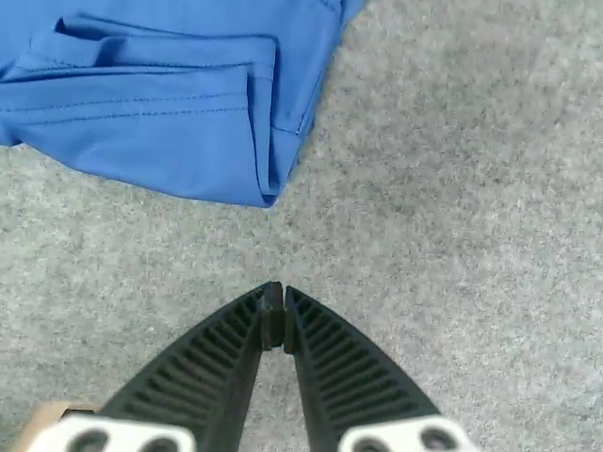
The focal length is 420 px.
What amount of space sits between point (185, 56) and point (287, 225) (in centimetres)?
9.0

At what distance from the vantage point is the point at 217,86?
181 millimetres

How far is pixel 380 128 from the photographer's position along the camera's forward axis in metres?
0.212

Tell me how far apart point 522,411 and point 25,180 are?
0.297 m

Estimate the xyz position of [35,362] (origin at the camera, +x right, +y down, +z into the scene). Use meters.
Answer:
(-0.137, 0.067, 0.211)

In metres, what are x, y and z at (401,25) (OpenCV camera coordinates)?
(0.043, -0.096, 0.203)

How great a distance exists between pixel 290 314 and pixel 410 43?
0.152 m

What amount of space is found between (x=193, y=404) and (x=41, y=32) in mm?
178

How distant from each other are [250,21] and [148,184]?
84 millimetres

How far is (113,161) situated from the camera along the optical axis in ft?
0.610

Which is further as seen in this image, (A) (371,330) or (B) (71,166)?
(A) (371,330)

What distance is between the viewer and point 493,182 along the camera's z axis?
22.6 centimetres

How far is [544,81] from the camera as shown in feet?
0.716

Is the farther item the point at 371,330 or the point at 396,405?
the point at 371,330

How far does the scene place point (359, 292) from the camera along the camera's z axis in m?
0.227

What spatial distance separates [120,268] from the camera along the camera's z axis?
20.8 cm

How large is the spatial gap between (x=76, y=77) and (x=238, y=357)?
0.484ft

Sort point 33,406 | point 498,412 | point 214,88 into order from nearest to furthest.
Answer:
point 214,88 → point 33,406 → point 498,412

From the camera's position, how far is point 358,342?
0.104 meters

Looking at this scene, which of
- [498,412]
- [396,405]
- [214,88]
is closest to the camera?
[396,405]

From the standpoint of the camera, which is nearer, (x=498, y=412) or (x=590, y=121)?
(x=590, y=121)

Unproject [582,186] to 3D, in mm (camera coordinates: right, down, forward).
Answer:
(149, -22, 233)

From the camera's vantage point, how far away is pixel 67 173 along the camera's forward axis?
0.644 feet
